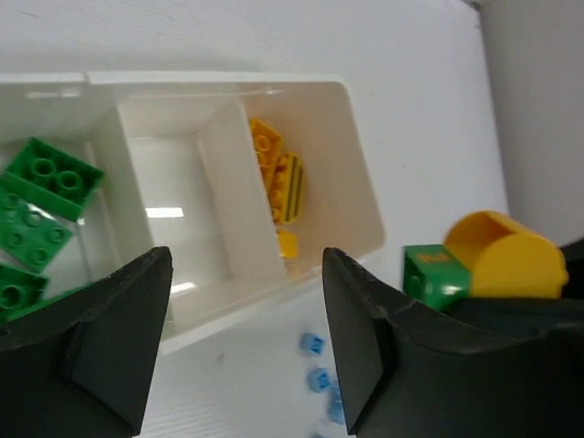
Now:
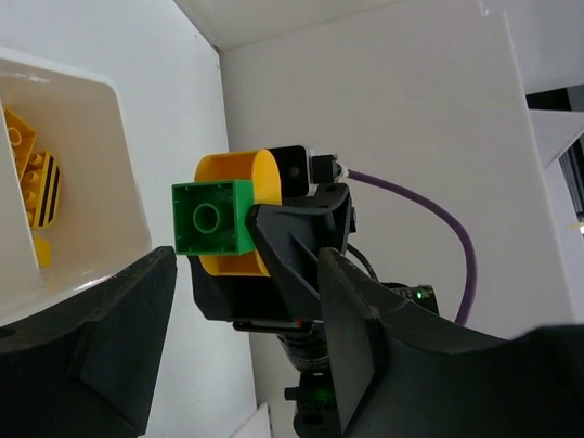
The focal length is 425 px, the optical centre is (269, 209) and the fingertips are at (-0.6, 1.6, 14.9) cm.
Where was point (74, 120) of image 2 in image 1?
[311, 121]
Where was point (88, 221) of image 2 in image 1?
[328, 215]
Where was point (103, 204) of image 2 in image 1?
[340, 198]
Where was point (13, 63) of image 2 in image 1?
[251, 83]
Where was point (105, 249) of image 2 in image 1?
[344, 242]
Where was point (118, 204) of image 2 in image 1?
[354, 198]
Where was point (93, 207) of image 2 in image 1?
[332, 201]
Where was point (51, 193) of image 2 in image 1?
[295, 191]
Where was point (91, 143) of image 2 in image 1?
[327, 140]
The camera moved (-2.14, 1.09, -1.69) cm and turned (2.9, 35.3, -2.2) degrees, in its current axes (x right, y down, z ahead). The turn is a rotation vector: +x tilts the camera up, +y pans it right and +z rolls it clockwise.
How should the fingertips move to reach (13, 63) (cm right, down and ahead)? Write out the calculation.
In image 1: (251, 83)
Lens distortion: small
With the camera's turn undone = (251, 83) rotated by (-2.9, -35.3, 2.2) degrees = (-50, 71)
Shift in x = -50 − 13 = -63 px
Pixels from centre = -50 − 269 = -319 px
Depth = (focal length × move right − pixels from centre × move ahead) / shift = (425 × (-2.14) − (-319) × (-1.69)) / (-63) = (-909.5 − 539.11) / (-63) = -1448.61 / (-63) = 23.0 cm
Right of the camera ≈ -14.0 cm
Down from the camera ≈ -8.0 cm
From the fingertips = (right, down, depth) − fingertips = (-14.0, -8.0, 23.0) − (-0.6, 1.6, 14.9) = (-13.4, -9.6, 8.1) cm
Would the fingertips close on that exact spot? no
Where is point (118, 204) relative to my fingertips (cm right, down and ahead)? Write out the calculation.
In image 1: (354, 198)
Lens distortion: small
With the camera's turn undone = (354, 198) rotated by (-2.9, -35.3, 2.2) degrees = (80, 218)
Shift in x = 80 − 118 = -38 px
Pixels from centre = 80 − 269 = -189 px
Depth = (focal length × move right − pixels from centre × move ahead) / shift = (425 × (-2.14) − (-189) × (-1.69)) / (-38) = (-909.5 − 319.41) / (-38) = -1228.91 / (-38) = 32.3 cm
Right of the camera = (x − centre x) × depth / focal length = (118 − 269) × 32.3 / 425 = -11.5 cm
Down from the camera = (y − centre y) × depth / focal length = (204 − 209) × 32.3 / 425 = -0.4 cm
From the fingertips = (right, down, depth) − fingertips = (-11.5, -0.4, 32.3) − (-0.6, 1.6, 14.9) = (-10.9, -2.0, 17.4) cm
Would the fingertips close on that exact spot? no
